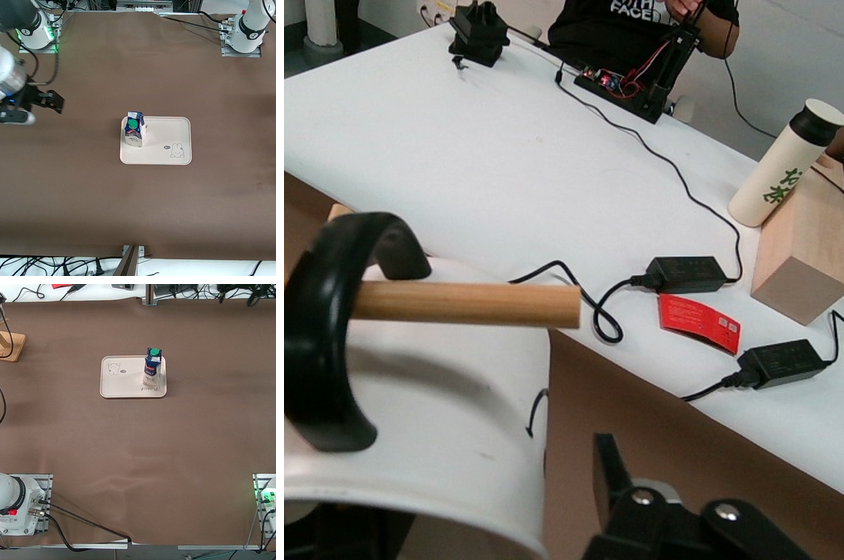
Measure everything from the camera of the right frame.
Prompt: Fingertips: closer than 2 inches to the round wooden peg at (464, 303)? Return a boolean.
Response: False

